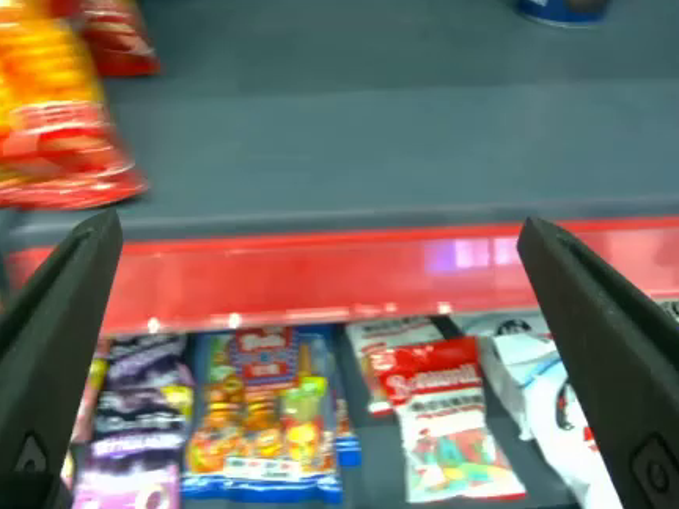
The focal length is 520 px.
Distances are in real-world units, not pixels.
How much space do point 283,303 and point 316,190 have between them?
0.169ft

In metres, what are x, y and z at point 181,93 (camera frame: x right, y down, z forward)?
(-0.090, -0.091, 0.286)

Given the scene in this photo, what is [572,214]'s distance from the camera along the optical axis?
0.765 feet

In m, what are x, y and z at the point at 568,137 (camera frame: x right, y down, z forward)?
(0.114, -0.059, 0.275)

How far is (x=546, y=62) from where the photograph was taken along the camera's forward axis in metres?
0.338

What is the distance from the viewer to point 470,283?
225 millimetres

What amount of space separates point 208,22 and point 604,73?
10.11 inches

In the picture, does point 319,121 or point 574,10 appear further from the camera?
point 574,10

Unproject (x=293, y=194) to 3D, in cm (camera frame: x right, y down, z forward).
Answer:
(-2.1, -2.6, 22.5)

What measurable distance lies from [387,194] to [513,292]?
0.222ft

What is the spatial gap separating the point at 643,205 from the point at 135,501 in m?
0.473

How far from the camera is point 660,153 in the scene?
27.0 cm

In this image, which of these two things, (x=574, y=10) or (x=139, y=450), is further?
(x=139, y=450)

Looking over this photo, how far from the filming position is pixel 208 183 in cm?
22.8

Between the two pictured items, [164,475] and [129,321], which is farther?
[164,475]

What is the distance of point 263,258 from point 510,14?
293 millimetres

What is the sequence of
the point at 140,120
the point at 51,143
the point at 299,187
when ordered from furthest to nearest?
the point at 140,120 > the point at 299,187 > the point at 51,143

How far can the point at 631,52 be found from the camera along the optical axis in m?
0.356

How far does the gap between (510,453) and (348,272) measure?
44.2 cm

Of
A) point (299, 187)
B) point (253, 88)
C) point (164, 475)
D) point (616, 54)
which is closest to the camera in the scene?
point (299, 187)

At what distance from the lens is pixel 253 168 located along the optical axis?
0.237 meters

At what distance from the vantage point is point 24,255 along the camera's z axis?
19.6 cm

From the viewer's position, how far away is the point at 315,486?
0.493 meters
